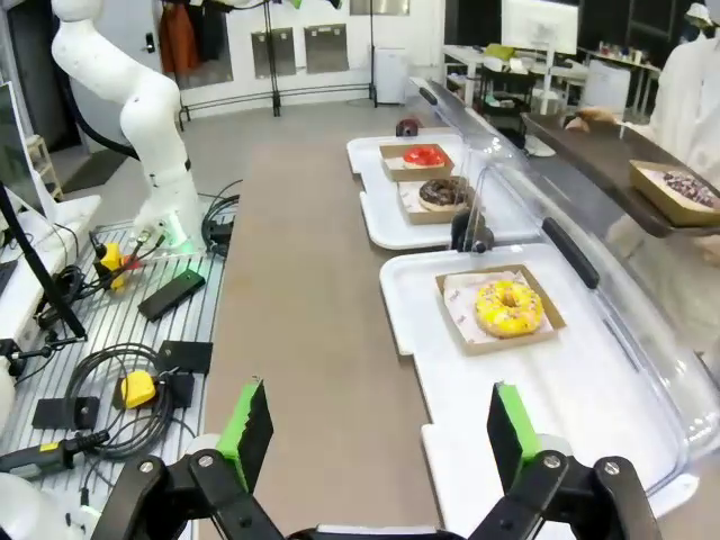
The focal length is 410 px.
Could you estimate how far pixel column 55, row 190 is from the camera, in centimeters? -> 272.0
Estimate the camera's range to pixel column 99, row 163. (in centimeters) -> 330.4
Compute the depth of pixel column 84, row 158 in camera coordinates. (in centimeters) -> 349.2
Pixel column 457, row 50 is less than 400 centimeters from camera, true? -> Yep.
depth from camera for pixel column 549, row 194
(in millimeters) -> 445
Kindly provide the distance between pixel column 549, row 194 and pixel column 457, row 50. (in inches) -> 132.5
